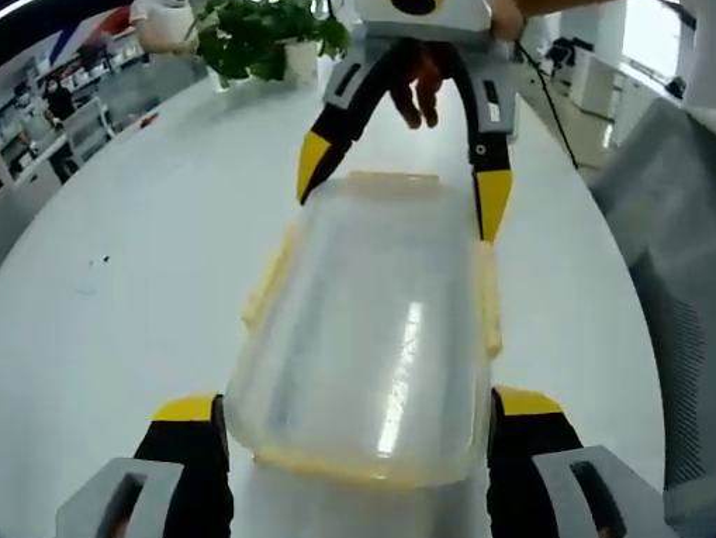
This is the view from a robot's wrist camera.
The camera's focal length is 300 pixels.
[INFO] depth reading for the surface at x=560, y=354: 17 cm
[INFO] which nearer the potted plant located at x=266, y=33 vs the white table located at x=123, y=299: the white table
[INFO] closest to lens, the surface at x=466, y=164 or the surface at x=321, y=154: the surface at x=321, y=154
